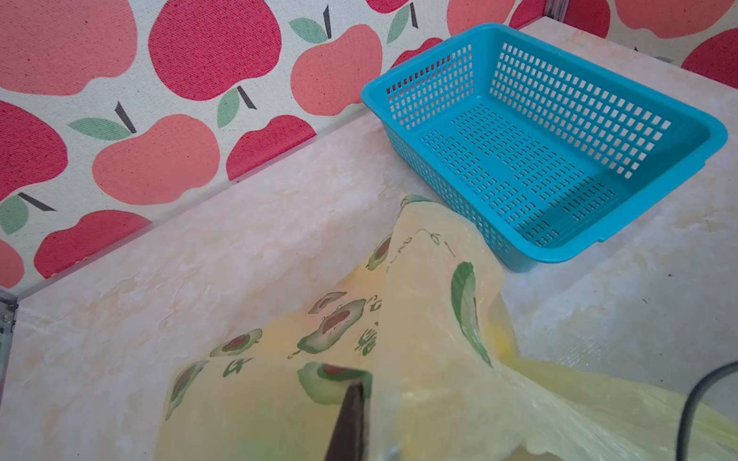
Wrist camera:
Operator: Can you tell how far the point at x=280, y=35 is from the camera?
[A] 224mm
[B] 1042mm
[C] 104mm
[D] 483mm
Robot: [D] 483mm
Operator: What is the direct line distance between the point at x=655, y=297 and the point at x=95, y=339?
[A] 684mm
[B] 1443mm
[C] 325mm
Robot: [A] 684mm
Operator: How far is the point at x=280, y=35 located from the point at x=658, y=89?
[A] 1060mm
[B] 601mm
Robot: [B] 601mm
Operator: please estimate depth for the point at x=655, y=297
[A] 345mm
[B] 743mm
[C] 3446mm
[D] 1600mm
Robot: [A] 345mm
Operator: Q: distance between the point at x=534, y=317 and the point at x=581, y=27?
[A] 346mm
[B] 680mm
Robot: [B] 680mm
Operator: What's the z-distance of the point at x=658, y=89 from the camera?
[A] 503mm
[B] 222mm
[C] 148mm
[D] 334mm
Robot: [A] 503mm
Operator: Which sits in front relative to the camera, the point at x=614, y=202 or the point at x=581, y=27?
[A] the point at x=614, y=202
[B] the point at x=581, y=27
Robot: [A] the point at x=614, y=202
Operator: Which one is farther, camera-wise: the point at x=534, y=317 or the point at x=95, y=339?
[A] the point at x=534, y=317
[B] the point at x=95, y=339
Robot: [B] the point at x=95, y=339
